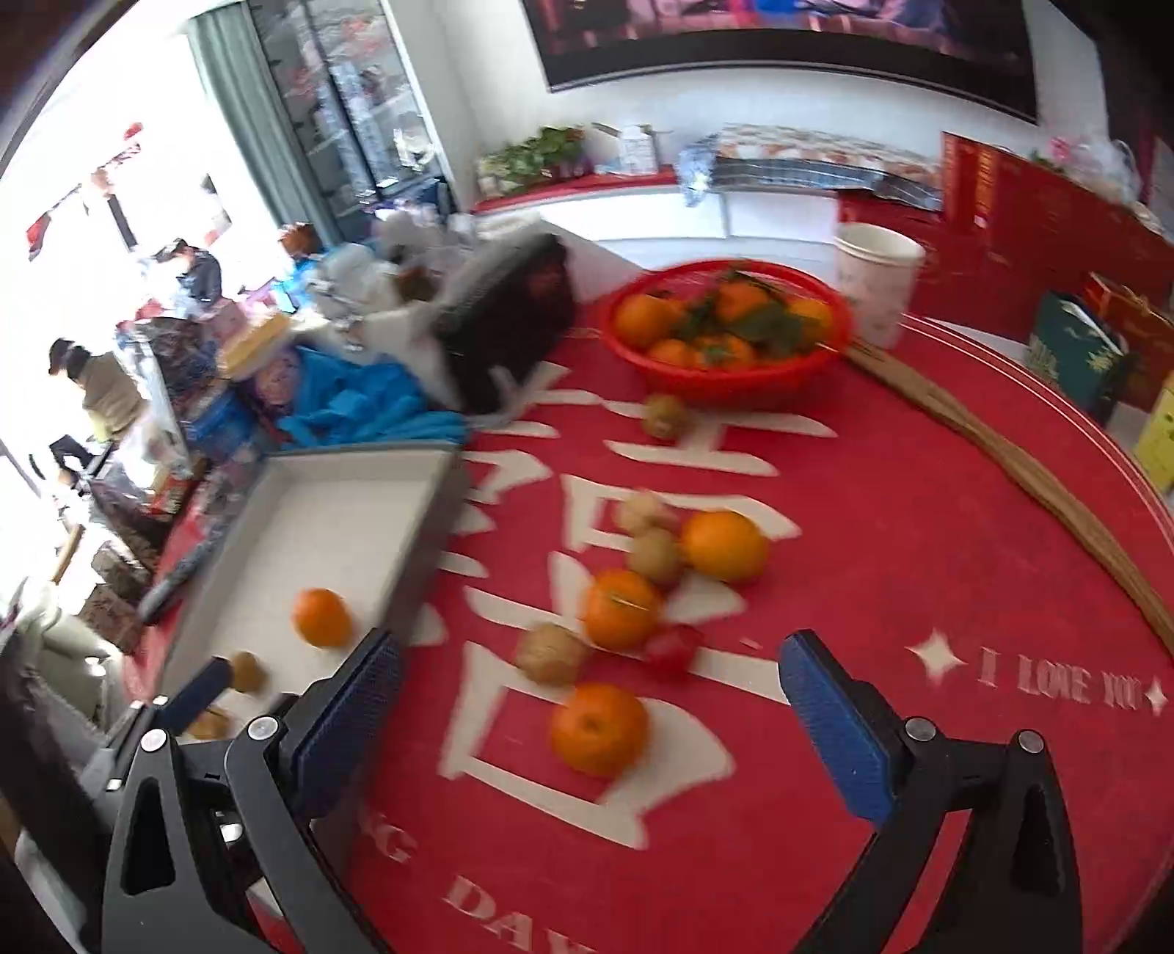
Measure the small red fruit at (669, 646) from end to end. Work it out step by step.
Actual size ≈ 1.9 cm
Opposite edges: (650, 637), (693, 659)
Size in pixels = sqrt((693 - 650)^2 + (659 - 637)^2) = 48 px
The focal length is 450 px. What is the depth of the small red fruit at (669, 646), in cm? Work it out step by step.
Depth = focal length * actual size / size in pixels = 450 * 1.9 / 48 = 17.8 cm
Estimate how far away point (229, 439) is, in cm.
28.8
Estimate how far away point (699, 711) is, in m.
0.169
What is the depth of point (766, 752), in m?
0.151
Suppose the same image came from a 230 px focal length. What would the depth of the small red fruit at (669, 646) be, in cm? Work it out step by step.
Depth = focal length * actual size / size in pixels = 230 * 1.9 / 48 = 9.1 cm
